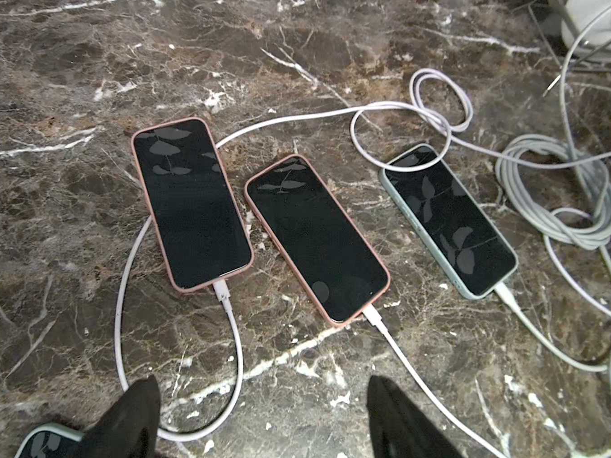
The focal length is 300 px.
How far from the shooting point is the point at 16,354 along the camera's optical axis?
197 millimetres

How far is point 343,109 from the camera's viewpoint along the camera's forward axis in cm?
34.0

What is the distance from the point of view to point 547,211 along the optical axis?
35.5cm

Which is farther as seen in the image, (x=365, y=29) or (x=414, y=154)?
(x=365, y=29)

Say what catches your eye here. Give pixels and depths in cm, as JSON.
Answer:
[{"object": "end pink phone", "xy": [193, 205], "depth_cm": 25.7}]

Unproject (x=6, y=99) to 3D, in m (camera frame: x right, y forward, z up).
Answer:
(-0.289, 0.251, 0.117)

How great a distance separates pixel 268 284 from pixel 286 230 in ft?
0.161

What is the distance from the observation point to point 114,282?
0.233 metres

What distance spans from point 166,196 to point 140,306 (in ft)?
0.294

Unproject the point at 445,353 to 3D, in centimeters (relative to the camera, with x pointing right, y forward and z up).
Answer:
(12.1, 29.5, -10.3)

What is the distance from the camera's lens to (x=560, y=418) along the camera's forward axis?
0.999 ft

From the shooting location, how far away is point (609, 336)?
34.9cm

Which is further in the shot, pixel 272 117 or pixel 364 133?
pixel 364 133

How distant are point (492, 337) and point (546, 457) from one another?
0.298 feet

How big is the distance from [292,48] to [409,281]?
28.4 cm

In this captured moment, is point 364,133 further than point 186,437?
Yes

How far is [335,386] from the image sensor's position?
0.258 metres

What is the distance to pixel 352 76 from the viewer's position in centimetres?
37.8
